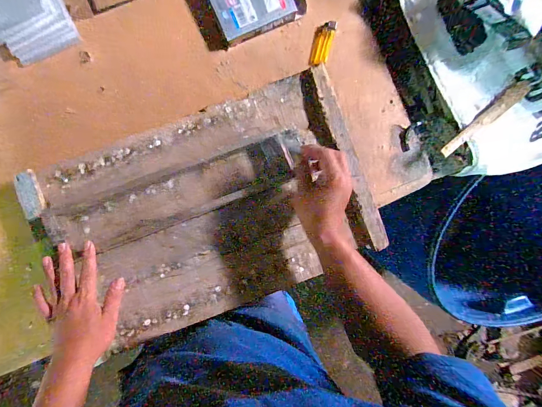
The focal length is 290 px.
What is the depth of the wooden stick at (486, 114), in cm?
52.1
